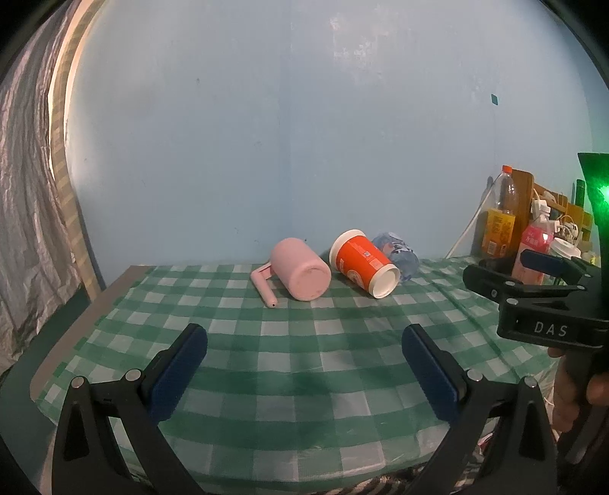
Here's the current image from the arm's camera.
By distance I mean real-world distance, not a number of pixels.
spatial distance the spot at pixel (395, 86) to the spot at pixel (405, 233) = 0.337 m
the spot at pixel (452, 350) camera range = 0.243 m
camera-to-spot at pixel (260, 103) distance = 0.367 m
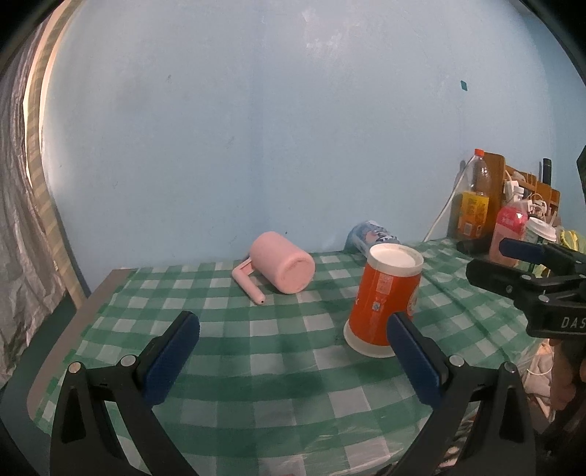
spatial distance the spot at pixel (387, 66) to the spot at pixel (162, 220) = 0.597 m
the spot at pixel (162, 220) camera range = 0.402 m
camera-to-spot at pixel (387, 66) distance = 0.346 m
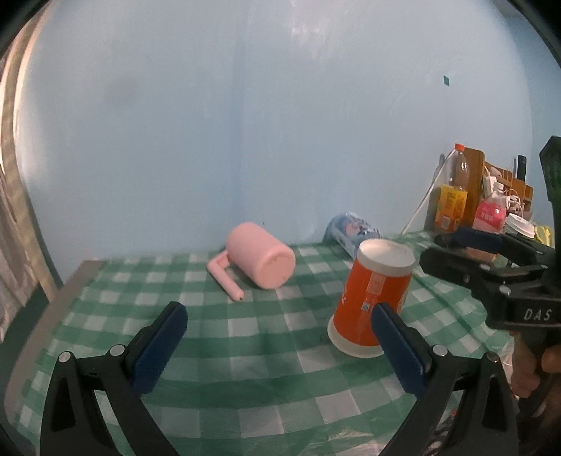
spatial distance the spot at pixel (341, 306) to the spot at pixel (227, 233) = 0.275 m
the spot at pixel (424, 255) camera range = 0.123 m
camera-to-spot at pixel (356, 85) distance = 0.373 m
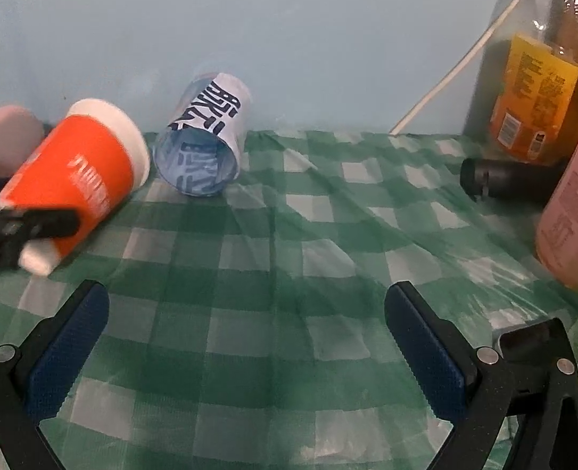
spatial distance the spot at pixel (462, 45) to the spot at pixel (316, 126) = 0.195 m
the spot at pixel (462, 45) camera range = 0.275 m
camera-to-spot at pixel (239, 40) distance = 0.266 m
